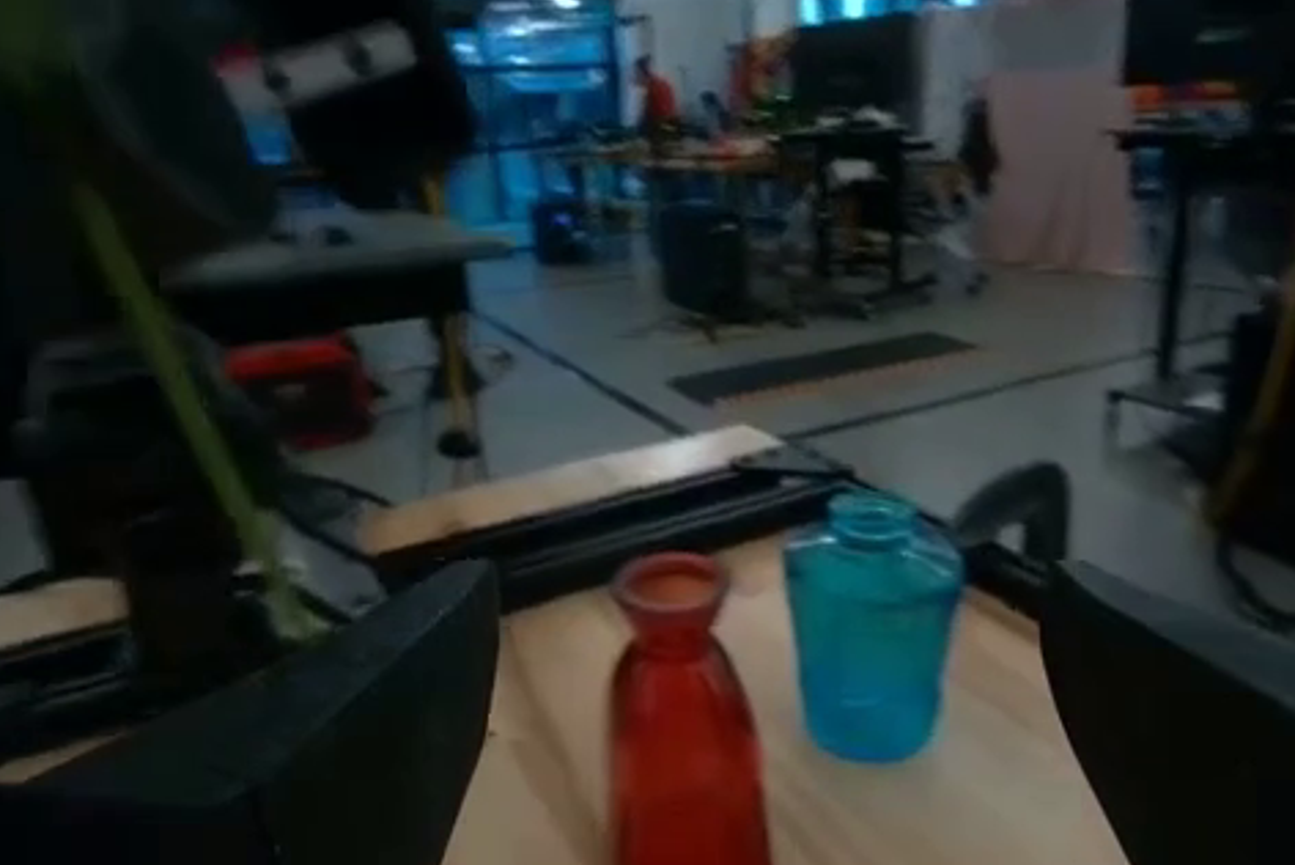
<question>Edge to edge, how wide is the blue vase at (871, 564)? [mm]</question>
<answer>59 millimetres.</answer>
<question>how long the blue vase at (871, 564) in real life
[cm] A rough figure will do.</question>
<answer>10 centimetres.</answer>
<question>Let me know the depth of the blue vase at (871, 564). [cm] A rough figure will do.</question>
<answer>33 centimetres.</answer>
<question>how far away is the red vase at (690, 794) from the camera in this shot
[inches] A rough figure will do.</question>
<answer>10 inches.</answer>
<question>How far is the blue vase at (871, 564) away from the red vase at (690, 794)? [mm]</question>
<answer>111 millimetres.</answer>
